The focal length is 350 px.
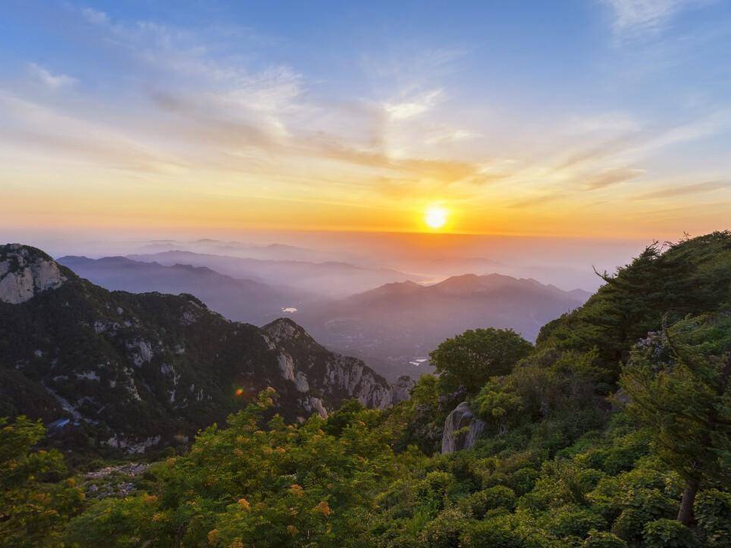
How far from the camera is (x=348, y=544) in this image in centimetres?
876

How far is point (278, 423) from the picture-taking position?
14.5 m

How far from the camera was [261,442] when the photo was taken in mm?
12823

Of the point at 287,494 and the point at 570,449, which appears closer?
the point at 287,494

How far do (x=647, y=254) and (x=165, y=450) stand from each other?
87.6 meters

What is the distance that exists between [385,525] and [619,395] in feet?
43.1

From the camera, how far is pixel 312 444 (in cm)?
1252

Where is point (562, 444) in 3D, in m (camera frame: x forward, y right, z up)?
(15.67, 8.54, -7.50)

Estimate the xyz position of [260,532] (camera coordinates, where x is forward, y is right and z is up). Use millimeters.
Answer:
(8583, -2689, -6570)

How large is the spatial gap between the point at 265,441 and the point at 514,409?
13.5 meters

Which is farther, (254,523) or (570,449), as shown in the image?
(570,449)

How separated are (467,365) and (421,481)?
17.8 meters

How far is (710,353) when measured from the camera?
30.0ft

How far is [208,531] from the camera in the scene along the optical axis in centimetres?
845

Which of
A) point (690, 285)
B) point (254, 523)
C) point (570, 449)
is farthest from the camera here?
point (690, 285)

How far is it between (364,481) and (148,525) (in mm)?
5972

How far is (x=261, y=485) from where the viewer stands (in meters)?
11.1

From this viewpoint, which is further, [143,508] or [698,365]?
[143,508]

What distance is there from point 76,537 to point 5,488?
633 centimetres

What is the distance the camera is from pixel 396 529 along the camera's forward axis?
10.9 metres

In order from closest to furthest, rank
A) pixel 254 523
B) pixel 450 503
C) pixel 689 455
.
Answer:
pixel 689 455
pixel 254 523
pixel 450 503

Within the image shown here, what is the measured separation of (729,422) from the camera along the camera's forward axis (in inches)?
261

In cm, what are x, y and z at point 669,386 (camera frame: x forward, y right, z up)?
(716, 592, -222)
